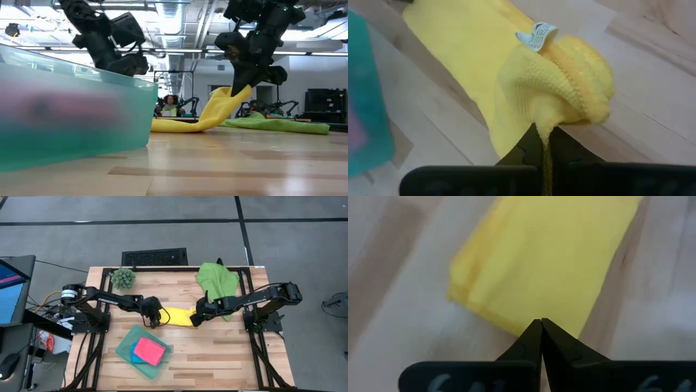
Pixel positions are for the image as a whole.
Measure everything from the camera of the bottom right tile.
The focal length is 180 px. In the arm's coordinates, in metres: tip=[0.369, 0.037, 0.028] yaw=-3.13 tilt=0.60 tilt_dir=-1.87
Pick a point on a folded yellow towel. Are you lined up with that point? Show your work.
Folded yellow towel: pixel (544, 255)
Spot straight below the gripper: (528, 329)
Error right in the picture ~ 0.010 m
Error up in the picture ~ 0.054 m
Picture right, in the arm's axes = (cos(yaw), sin(yaw)) = (cos(-3.13), sin(-3.13)) = (-1.000, -0.012)
Picture up, in the arm's axes = (-sin(yaw), cos(yaw)) = (0.012, -1.000)
Move = error right * picture right + error up * picture up = 0.010 * (-1.000, -0.012) + 0.054 * (0.012, -1.000) = (-0.009, -0.054) m
Target = tip + move = (0.369, 0.037) + (-0.009, -0.054) = (0.360, -0.017) m
Length of the move = sqrt((-0.009)**2 + (-0.054)**2) = 0.055 m
Lined up (within 0.02 m)? 0.055 >= 0.02, so no
